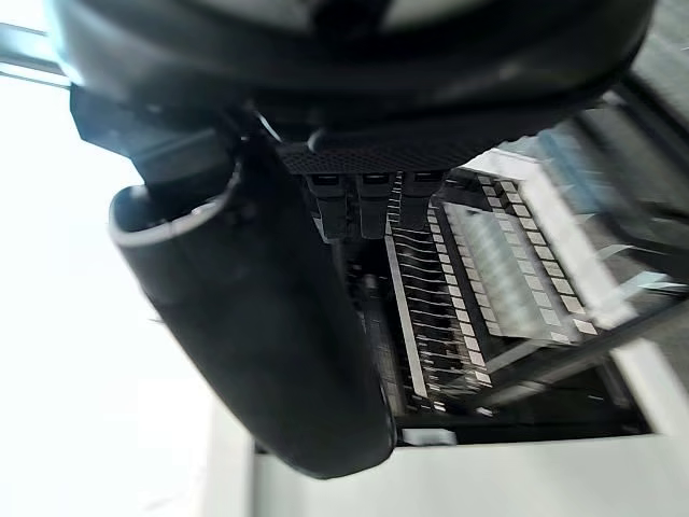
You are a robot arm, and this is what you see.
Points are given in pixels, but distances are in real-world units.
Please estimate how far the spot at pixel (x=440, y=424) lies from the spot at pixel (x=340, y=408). 36.7 centimetres
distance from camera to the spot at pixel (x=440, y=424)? 38.4 centimetres
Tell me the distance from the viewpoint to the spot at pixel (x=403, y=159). 7.1 centimetres
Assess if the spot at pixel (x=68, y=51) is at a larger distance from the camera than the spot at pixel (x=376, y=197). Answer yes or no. No
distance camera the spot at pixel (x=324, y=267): 6.3 centimetres
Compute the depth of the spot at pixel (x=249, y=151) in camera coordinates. 5.2 centimetres
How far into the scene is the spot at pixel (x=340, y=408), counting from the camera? 7.1 centimetres
